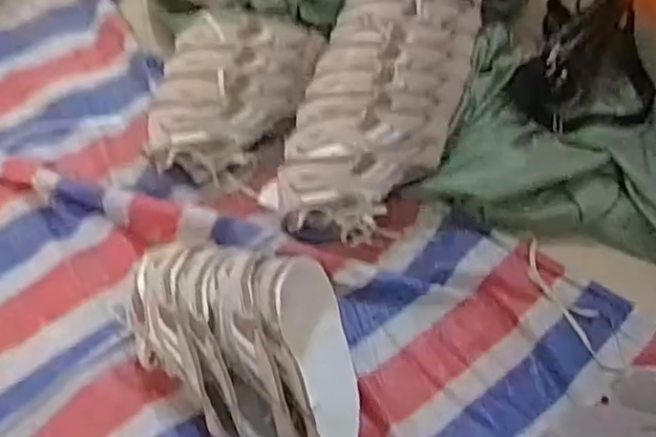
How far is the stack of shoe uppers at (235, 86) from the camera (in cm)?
108.3
